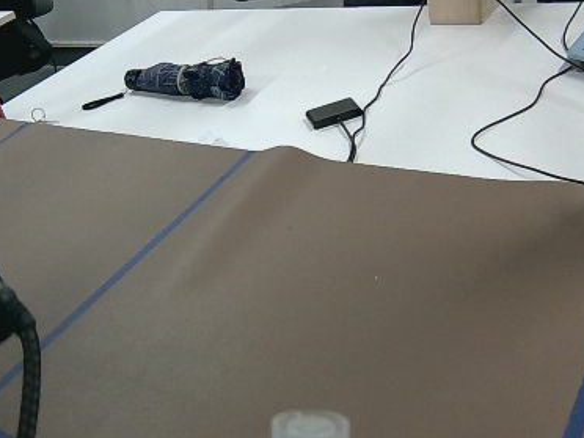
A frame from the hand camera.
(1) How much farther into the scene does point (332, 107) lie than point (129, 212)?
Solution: Approximately 32.6 cm.
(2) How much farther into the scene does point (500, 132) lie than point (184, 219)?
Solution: Approximately 21.8 cm.
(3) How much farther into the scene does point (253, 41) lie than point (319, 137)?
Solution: Approximately 39.2 cm.
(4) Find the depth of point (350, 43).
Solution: Approximately 129.3 cm.
